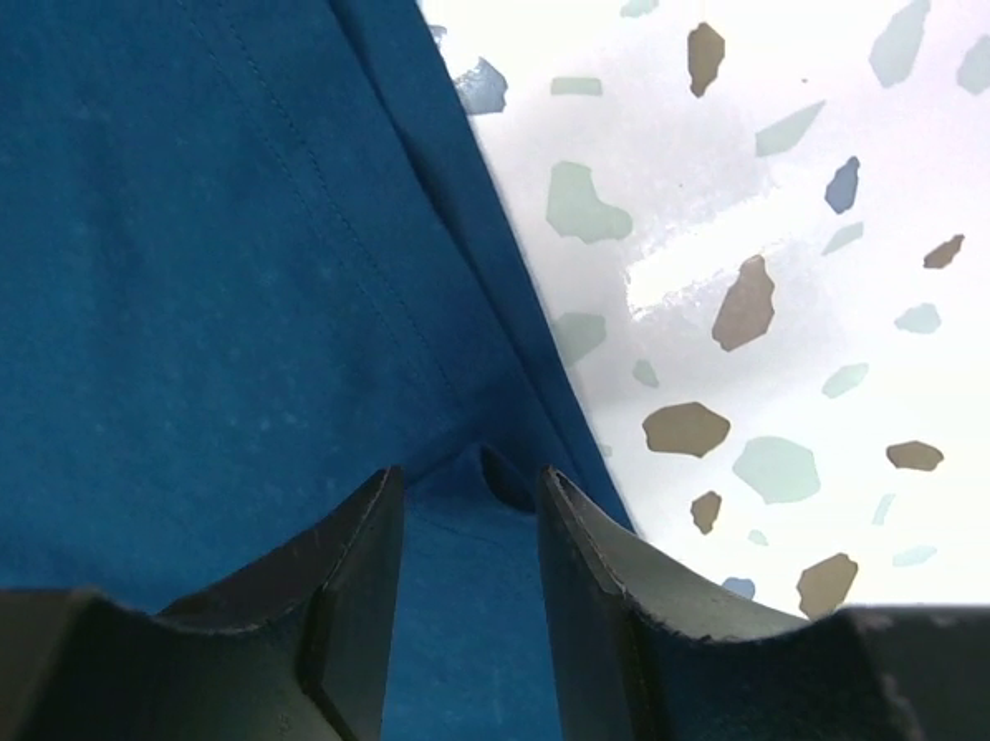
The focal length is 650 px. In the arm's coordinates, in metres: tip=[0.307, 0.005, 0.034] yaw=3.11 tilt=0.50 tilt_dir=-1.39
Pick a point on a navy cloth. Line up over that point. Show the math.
Navy cloth: at (230, 285)
Spot straight below the gripper: (478, 441)
Offset right in the image ~ -0.061 m
Offset up in the image ~ 0.040 m
Image right, in the arm's axes = (cos(yaw), sin(yaw)) = (cos(3.11), sin(3.11)) = (-1.000, 0.032)
Image up, in the arm's axes = (-sin(yaw), cos(yaw)) = (-0.032, -1.000)
Move = offset right * image right + offset up * image up = -0.061 * (-1.000, 0.032) + 0.040 * (-0.032, -1.000) = (0.060, -0.042) m
New position = tip + move = (0.307, 0.005) + (0.060, -0.042) = (0.367, -0.037) m
Distance to move = sqrt(0.060**2 + (-0.042)**2) = 0.073 m
Lined up already (within 0.02 m)? 0.073 >= 0.02, so no
